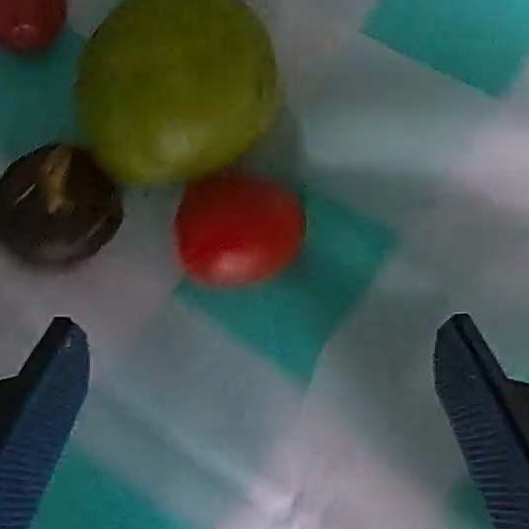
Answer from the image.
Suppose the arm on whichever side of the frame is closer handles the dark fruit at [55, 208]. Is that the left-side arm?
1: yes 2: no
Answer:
1: yes
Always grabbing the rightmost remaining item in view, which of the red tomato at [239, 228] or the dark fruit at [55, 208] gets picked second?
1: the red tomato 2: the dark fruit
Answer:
2: the dark fruit
